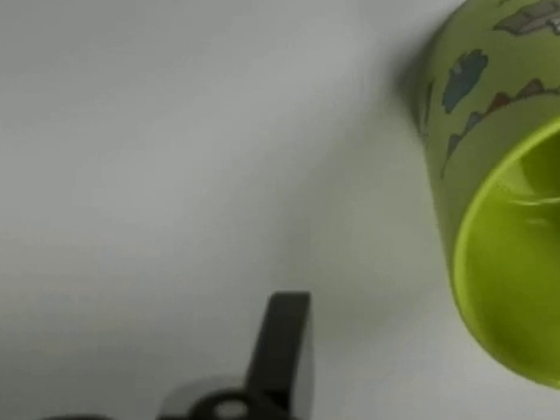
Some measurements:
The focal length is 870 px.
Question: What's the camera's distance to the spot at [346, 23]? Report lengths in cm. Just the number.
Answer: 26.5

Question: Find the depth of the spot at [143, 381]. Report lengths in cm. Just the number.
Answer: 34.3

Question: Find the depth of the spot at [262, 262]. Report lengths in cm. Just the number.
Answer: 31.2

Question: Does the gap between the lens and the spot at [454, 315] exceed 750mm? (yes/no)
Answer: no

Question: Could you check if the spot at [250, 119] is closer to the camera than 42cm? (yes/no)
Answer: yes

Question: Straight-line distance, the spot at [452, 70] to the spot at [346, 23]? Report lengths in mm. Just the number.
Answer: 41

